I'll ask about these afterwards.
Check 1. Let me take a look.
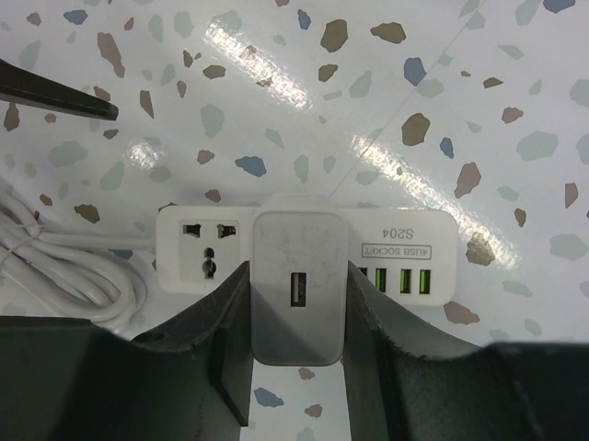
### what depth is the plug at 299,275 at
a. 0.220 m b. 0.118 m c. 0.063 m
b. 0.118 m

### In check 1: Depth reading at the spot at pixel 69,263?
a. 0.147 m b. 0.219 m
b. 0.219 m

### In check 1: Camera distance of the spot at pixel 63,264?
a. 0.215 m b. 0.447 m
a. 0.215 m

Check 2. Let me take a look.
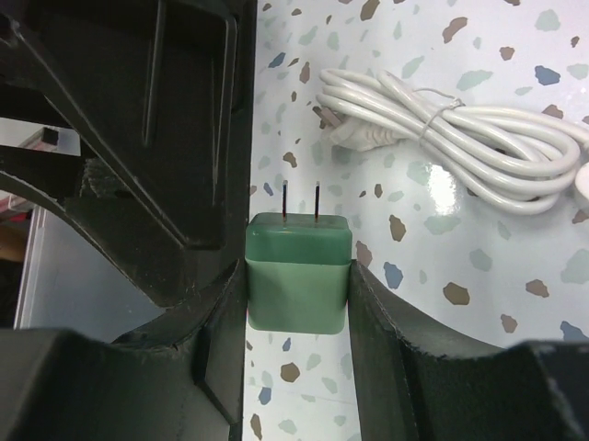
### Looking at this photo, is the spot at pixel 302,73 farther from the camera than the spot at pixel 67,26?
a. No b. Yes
b. Yes

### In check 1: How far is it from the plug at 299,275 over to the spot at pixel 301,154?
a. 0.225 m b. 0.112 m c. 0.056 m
b. 0.112 m

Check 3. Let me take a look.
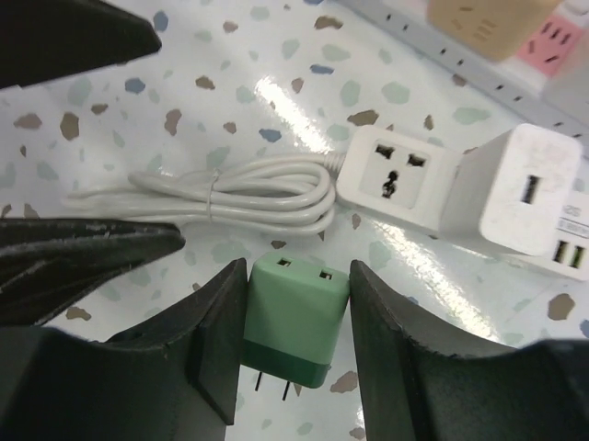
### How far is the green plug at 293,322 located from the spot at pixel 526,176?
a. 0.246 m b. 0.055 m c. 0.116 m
c. 0.116 m

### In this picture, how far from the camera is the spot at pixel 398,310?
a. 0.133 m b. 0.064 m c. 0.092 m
c. 0.092 m

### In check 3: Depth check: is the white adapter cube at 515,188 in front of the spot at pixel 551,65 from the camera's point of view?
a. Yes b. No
a. Yes

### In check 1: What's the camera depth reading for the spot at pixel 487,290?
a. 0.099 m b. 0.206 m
b. 0.206 m

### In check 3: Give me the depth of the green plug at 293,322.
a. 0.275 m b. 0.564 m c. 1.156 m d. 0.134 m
d. 0.134 m

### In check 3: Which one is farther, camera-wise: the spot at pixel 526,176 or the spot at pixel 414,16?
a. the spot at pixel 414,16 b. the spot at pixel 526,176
a. the spot at pixel 414,16

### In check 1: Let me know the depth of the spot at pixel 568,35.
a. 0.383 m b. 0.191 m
b. 0.191 m

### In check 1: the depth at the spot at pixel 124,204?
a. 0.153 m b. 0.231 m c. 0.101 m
b. 0.231 m

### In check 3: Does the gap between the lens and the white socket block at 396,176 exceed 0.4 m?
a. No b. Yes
a. No

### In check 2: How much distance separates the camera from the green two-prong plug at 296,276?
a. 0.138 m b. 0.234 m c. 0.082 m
a. 0.138 m

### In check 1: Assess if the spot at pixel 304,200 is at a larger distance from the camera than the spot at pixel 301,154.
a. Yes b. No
b. No

